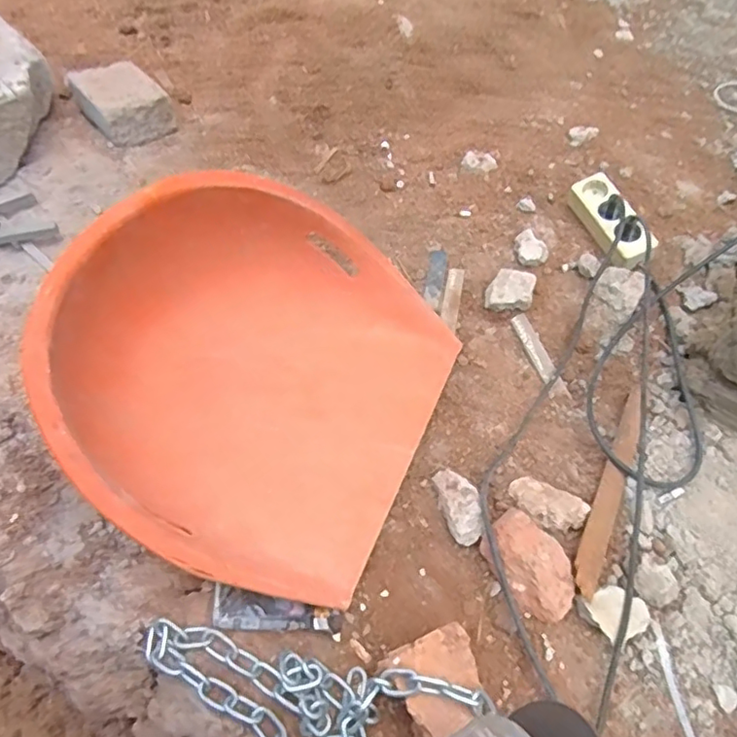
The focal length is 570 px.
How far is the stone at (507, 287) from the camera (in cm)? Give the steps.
Edge pixels: (485, 289), (534, 289)
Actual span ~ 7.0 cm
Span in the image = 534 - 485 = 49 px
Distance from the camera = focal length * actual span / span in the image = 570 * 7.0 / 49 = 81.4 cm
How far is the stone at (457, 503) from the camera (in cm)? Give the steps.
Edge pixels: (447, 468), (470, 546)
Actual span ~ 9.3 cm
Span in the image = sqrt((470 - 447)**2 + (546 - 468)**2) = 81 px
Distance from the camera = focal length * actual span / span in the image = 570 * 9.3 / 81 = 65.4 cm
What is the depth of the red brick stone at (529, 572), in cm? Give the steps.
Edge pixels: (513, 507), (557, 623)
Actual span ~ 13.2 cm
Span in the image = sqrt((557 - 513)**2 + (623 - 507)**2) = 124 px
Distance from the camera = focal length * actual span / span in the image = 570 * 13.2 / 124 = 60.7 cm
